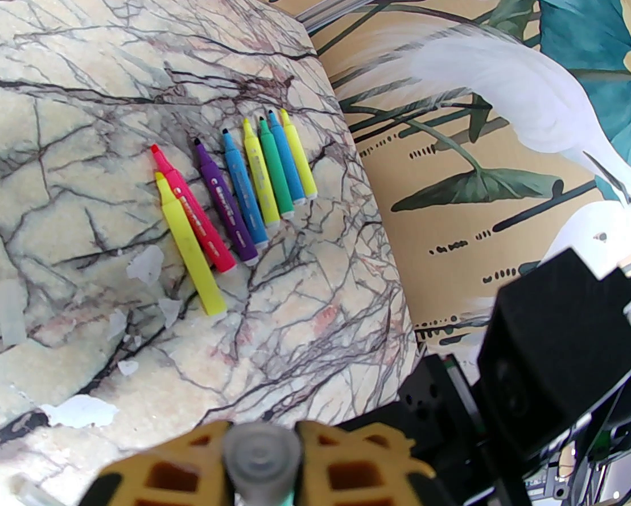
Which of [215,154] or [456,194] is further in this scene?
[456,194]

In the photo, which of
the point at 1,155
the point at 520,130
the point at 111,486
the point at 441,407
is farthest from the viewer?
the point at 520,130

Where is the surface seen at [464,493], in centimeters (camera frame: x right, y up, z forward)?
(5.9, -8.8, 11.0)

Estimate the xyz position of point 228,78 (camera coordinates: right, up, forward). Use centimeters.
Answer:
(-9.5, 19.9, 39.2)

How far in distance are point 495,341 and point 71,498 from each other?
232 mm

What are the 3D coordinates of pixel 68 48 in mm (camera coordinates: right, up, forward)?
(-188, 163, 216)

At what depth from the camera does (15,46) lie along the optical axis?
0.173 meters

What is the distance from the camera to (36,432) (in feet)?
0.488

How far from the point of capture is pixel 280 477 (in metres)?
0.063

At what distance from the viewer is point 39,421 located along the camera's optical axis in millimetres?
153

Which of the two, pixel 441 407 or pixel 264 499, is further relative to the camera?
pixel 441 407

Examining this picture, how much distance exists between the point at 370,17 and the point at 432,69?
16.8 cm

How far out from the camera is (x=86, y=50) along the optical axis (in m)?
0.231

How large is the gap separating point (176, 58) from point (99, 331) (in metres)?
0.273

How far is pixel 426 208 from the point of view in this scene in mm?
718

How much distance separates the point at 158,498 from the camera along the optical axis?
0.172 feet

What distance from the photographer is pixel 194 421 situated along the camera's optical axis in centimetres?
25.0

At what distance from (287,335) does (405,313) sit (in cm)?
37.9

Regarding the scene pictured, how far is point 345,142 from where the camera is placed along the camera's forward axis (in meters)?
0.649

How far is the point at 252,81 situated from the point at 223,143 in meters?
0.133

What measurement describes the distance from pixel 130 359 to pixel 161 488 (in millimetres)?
181

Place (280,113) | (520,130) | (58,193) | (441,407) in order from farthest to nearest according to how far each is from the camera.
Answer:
(520,130) > (280,113) > (58,193) > (441,407)

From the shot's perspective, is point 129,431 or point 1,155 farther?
point 129,431
